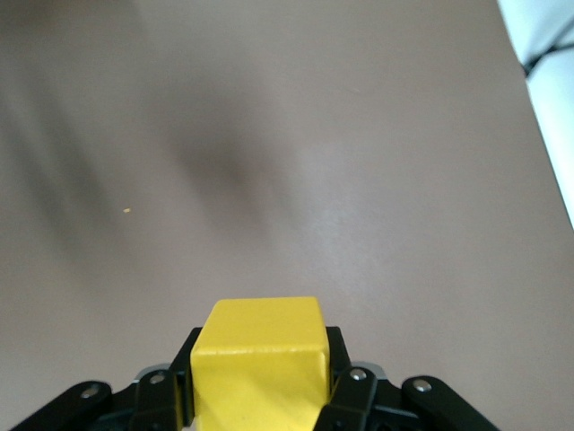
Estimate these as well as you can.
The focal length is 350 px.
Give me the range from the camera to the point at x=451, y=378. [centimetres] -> about 42.8 cm
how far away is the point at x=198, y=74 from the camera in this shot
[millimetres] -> about 386 mm
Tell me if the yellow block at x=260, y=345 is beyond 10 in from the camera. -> no
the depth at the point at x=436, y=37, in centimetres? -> about 38.5 cm
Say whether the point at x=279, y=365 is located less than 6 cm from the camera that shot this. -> no
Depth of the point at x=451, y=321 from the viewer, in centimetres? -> about 42.0 cm
